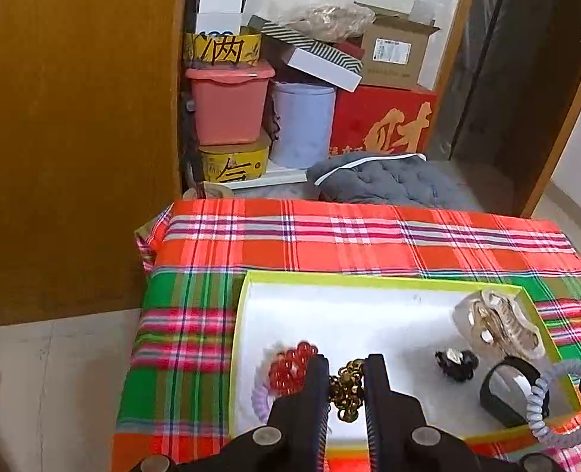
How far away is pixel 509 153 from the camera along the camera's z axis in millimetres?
1843

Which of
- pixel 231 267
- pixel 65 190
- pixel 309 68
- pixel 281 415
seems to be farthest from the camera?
pixel 309 68

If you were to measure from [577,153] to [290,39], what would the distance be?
168.2cm

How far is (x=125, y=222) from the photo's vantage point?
0.732 meters

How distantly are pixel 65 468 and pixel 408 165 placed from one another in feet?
3.897

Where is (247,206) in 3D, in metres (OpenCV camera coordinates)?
(-0.051, -0.035, 0.436)

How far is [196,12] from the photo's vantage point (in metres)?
0.756

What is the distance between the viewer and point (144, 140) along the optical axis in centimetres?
63.5

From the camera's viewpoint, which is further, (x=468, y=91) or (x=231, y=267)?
(x=468, y=91)

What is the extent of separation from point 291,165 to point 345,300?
2.647 feet

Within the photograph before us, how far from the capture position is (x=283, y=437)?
76 mm

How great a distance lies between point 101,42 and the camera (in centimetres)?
48.8

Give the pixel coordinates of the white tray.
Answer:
[353,311]

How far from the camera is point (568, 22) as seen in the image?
3.987ft

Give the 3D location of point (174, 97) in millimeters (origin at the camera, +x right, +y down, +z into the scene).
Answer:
(-217, -250, 610)

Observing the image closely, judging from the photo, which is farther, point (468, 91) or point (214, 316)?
point (468, 91)

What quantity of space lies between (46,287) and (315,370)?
2.983ft

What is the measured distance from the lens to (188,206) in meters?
0.431

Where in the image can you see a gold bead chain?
[347,391]
